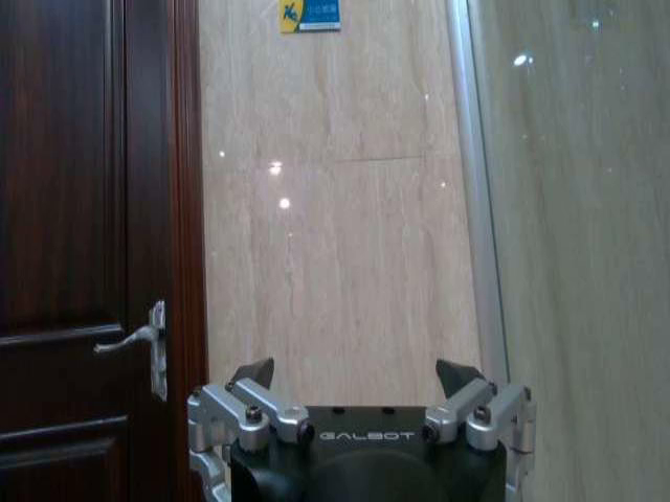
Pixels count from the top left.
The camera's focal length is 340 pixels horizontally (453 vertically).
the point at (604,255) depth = 634 mm
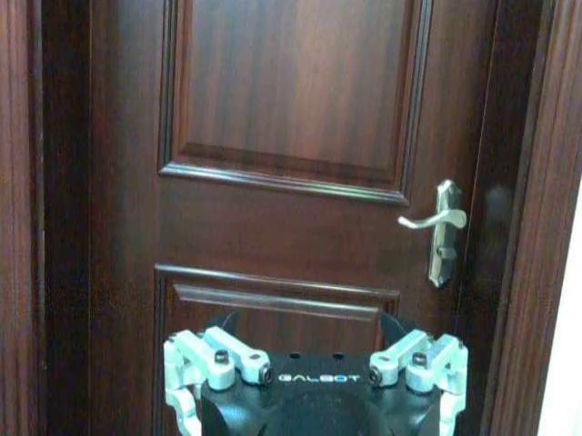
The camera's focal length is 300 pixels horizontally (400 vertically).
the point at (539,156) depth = 409 mm
